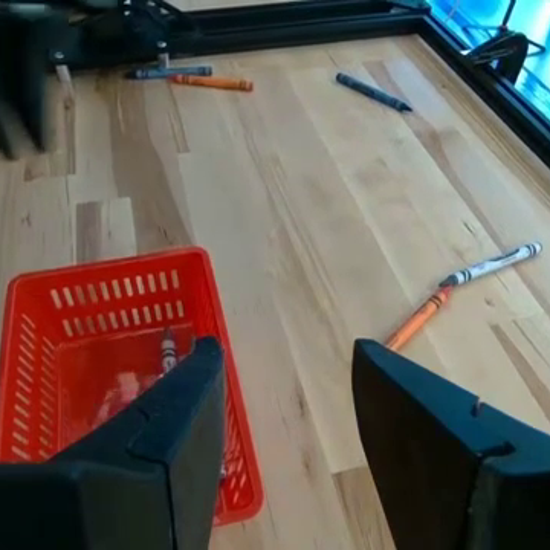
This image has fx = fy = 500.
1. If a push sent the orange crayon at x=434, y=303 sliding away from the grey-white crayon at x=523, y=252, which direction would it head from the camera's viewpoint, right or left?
left
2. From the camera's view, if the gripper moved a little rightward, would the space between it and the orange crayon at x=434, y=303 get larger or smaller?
smaller
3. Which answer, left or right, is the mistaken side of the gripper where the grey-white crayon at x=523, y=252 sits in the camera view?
left
